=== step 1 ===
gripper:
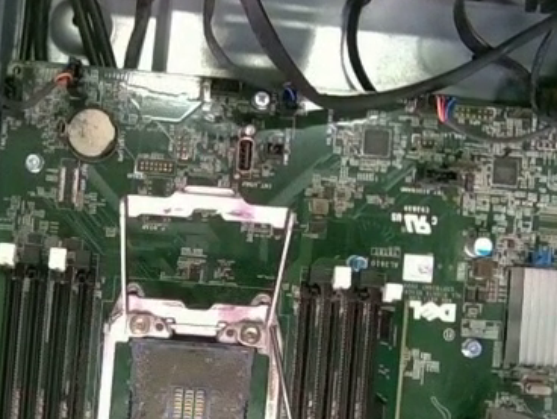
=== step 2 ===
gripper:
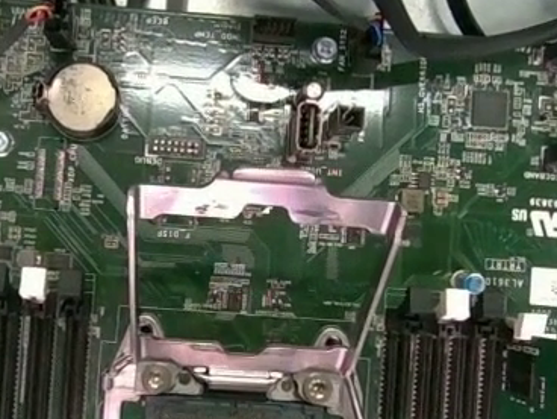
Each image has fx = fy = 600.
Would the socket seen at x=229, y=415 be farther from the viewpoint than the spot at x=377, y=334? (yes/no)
no

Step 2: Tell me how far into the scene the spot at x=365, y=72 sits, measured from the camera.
18.9 cm

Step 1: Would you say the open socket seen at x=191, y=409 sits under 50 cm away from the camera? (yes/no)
yes

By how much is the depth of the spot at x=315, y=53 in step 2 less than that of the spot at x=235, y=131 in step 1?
7.4 cm

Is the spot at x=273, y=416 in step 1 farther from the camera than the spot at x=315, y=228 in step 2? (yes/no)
yes

